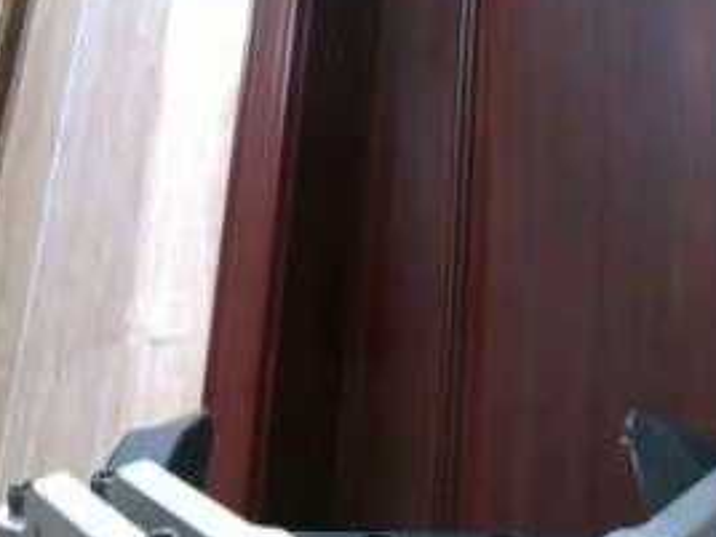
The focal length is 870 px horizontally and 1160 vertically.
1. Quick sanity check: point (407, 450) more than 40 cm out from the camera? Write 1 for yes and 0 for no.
1
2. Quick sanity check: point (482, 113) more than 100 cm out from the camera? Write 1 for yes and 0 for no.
0
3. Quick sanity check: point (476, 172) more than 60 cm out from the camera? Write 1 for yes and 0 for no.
1
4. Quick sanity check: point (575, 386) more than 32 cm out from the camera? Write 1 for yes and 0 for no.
1
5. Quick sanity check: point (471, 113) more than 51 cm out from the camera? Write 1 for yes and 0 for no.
1
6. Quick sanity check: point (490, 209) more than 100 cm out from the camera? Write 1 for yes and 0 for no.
0
